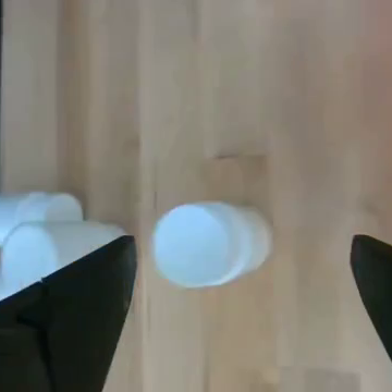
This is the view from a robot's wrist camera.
claw tip to the lone upright bottle at (204, 244) distance = 4.2 centimetres
